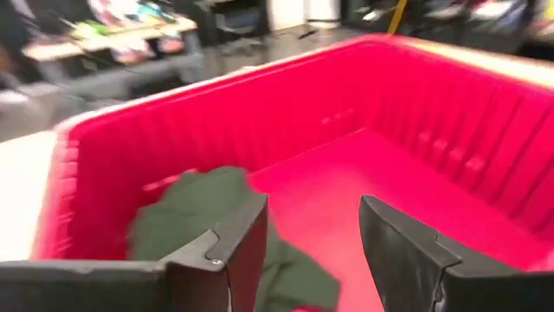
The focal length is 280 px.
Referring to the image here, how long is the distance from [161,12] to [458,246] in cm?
298.3

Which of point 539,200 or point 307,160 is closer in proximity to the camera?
point 539,200

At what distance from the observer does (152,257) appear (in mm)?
373

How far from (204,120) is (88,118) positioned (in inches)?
6.21

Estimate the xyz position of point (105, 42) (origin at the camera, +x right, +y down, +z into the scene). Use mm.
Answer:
(-1426, -946, 2269)

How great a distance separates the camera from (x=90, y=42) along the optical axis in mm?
2265

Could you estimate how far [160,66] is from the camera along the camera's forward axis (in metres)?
2.628

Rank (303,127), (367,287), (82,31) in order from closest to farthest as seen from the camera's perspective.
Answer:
(367,287) → (303,127) → (82,31)

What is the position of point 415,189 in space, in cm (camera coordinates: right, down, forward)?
(24.1, 5.4, 49.3)

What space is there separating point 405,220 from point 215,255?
2.14 inches

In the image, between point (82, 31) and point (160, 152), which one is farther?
point (82, 31)

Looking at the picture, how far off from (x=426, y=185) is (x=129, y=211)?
50.3 cm

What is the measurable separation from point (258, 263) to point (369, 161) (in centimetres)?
50.1

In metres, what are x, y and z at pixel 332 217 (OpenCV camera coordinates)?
(0.089, 0.099, 0.468)

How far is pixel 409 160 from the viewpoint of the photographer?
0.548m

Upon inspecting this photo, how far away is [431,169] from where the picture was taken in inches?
20.61

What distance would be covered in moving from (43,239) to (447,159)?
0.568 meters

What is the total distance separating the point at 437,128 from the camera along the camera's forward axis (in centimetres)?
48.6

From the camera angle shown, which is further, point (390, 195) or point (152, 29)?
point (152, 29)

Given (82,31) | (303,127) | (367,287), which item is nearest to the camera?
(367,287)

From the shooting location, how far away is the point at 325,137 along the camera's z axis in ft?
1.984

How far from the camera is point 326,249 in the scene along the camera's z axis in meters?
0.425

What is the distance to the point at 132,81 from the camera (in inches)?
101.77
